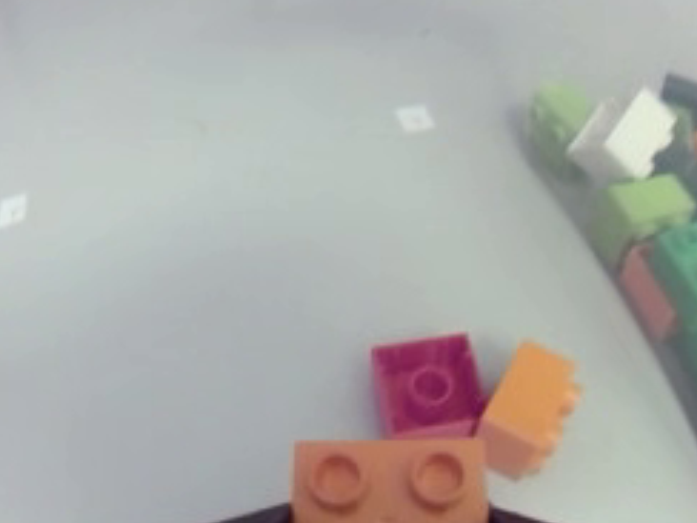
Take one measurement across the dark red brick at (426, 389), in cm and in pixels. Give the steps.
True size: about 3.2 cm
Endpoints: (378, 397), (477, 382)
Size in the image = sqrt((477 - 378)^2 + (397 - 382)^2) = 100 px
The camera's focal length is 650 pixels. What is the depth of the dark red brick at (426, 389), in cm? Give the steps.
Depth = focal length * true size / size in the image = 650 * 3.2 / 100 = 20.8 cm
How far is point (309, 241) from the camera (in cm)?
25.6
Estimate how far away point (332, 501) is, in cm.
9.5
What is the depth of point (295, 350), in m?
0.23
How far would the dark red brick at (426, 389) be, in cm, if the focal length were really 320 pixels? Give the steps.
Depth = focal length * true size / size in the image = 320 * 3.2 / 100 = 10.2 cm
